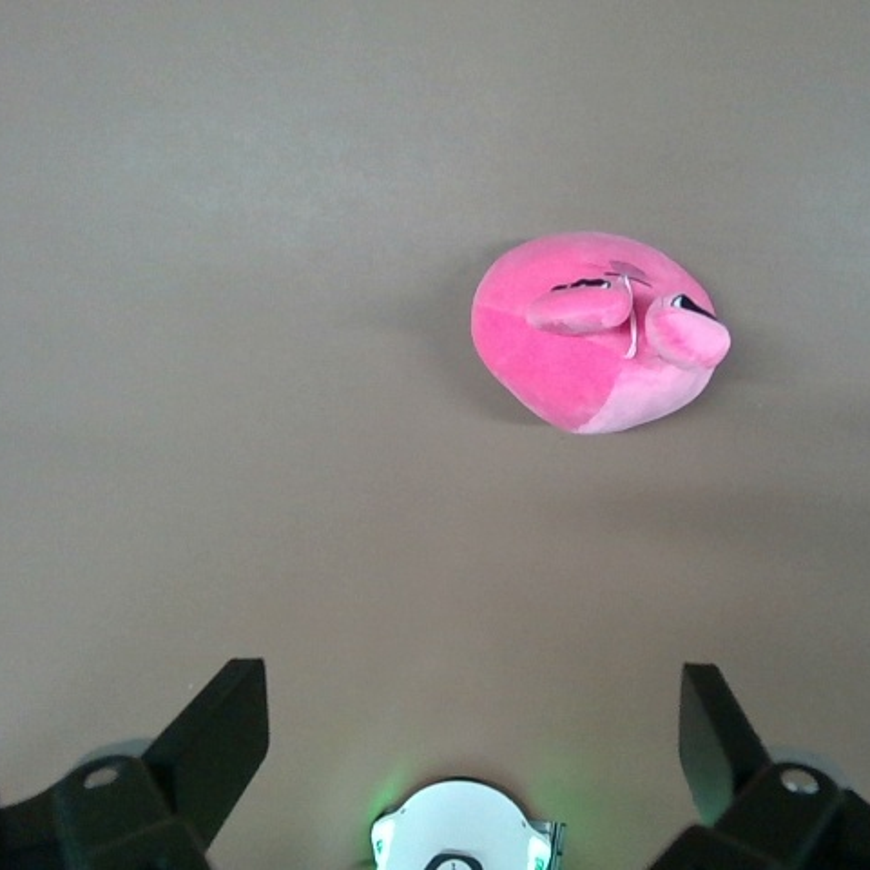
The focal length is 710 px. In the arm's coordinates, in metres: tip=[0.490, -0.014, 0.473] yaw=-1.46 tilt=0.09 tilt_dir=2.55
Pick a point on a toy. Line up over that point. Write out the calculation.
Toy: pixel (595, 327)
Going straight down, the gripper lands at: (538, 430)
Gap right in the picture ≈ 0.042 m
Gap up in the picture ≈ 0.088 m
Picture right, in the arm's axes = (cos(yaw), sin(yaw)) = (cos(-1.46), sin(-1.46)) = (0.111, -0.994)
Picture up, in the arm's axes = (-sin(yaw), cos(yaw)) = (0.994, 0.111)
Move = gap right × picture right + gap up × picture up = 0.042 × (0.111, -0.994) + 0.088 × (0.994, 0.111) = (0.092, -0.032) m
Target = tip + move = (0.490, -0.014) + (0.092, -0.032) = (0.582, -0.046) m
Length of the move = √(0.092² + (-0.032)²) = 0.097 m
Lined up to begin with (within 0.02 m)? 0.097 ≥ 0.02, so no
